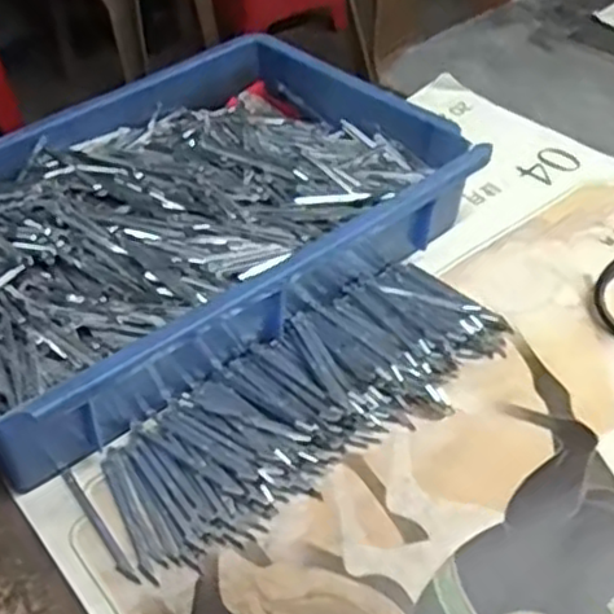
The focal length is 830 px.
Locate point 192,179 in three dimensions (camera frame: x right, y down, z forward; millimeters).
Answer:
(-91, -101, 650)

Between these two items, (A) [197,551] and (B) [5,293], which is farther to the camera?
(B) [5,293]

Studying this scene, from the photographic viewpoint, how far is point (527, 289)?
2.051ft

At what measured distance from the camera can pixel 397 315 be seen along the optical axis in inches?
23.07

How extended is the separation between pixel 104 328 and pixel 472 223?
0.310 meters

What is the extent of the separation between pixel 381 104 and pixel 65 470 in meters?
0.388

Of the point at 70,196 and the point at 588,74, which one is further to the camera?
the point at 588,74

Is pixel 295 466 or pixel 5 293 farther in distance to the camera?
pixel 5 293

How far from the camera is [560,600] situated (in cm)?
45.0

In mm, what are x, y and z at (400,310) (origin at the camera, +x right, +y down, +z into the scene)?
(65, 2, 592)

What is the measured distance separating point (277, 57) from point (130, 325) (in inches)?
12.54

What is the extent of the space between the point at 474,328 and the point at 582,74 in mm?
405

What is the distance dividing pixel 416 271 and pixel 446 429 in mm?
145

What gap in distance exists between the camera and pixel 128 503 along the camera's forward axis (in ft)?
1.620

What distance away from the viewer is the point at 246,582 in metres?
0.457

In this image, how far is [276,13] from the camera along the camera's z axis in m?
2.499

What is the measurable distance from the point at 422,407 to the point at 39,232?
1.018 feet

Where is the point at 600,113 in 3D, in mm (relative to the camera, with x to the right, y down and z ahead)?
(274, -182, 809)

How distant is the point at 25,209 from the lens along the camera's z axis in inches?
25.27

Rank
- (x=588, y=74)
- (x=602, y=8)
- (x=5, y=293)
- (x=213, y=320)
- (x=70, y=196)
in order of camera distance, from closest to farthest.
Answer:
(x=213, y=320), (x=5, y=293), (x=70, y=196), (x=588, y=74), (x=602, y=8)

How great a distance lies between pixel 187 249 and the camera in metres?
0.615

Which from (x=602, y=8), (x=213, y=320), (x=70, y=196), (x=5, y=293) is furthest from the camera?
(x=602, y=8)

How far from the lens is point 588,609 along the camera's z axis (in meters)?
0.447
